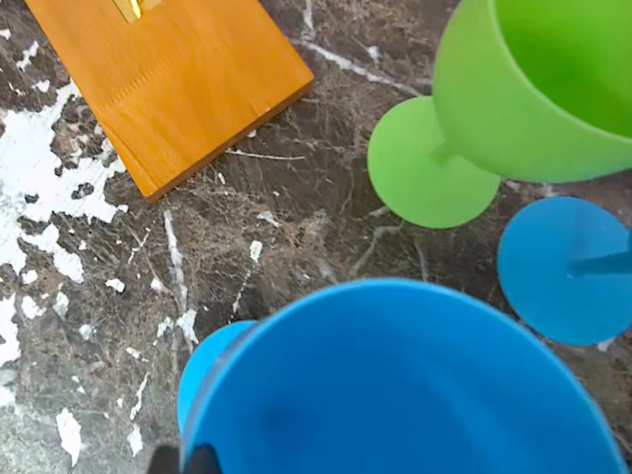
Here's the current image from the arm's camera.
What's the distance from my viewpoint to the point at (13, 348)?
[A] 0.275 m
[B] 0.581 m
A
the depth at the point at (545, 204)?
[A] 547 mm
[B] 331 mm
B
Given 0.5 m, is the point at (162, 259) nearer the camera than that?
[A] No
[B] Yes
B
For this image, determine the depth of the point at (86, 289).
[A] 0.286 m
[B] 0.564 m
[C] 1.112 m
A
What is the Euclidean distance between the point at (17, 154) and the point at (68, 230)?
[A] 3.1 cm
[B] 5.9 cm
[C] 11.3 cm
B
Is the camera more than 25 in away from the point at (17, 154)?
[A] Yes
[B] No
B
